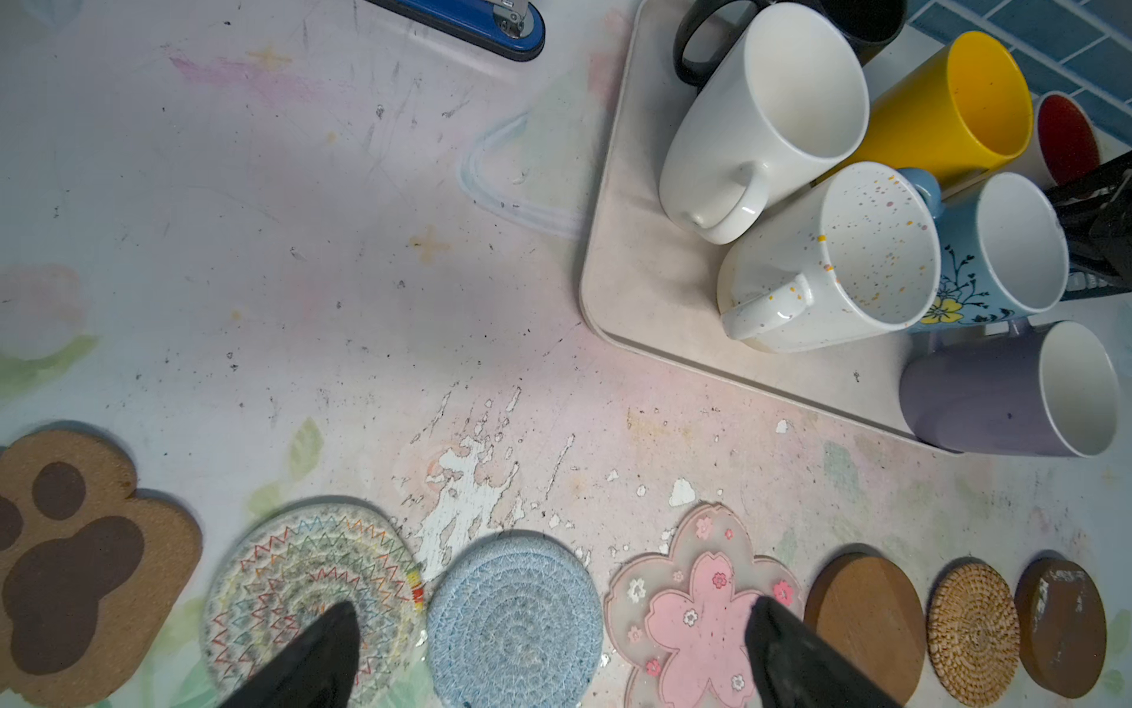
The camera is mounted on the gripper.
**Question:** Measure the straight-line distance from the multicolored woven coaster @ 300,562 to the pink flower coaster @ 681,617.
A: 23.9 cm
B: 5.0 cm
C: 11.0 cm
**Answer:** A

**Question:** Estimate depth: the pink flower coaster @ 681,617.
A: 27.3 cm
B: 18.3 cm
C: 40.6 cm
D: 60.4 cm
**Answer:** A

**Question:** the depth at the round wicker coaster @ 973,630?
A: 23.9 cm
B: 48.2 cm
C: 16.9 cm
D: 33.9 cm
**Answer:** D

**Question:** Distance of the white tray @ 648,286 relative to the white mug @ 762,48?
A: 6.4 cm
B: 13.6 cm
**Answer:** B

